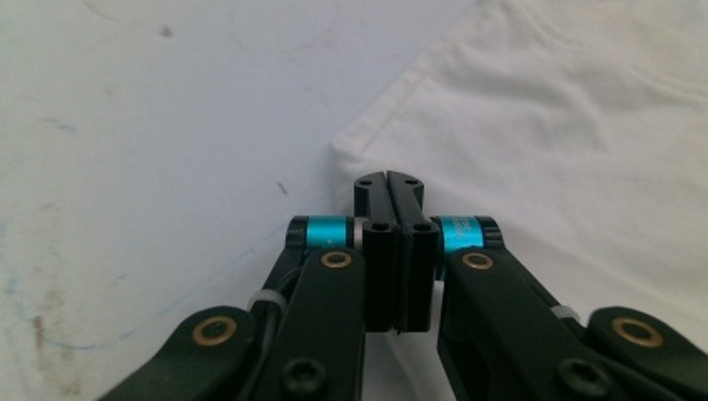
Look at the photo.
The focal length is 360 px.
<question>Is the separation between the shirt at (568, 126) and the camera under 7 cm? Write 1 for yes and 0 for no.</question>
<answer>0</answer>
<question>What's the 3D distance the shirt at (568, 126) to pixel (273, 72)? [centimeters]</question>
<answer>11.2</answer>
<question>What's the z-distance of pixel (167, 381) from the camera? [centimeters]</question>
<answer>4.9</answer>
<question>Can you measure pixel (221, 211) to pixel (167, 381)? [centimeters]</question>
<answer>8.0</answer>
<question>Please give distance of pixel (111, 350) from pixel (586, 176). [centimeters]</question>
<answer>15.7</answer>
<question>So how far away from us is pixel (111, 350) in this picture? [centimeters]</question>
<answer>10.8</answer>
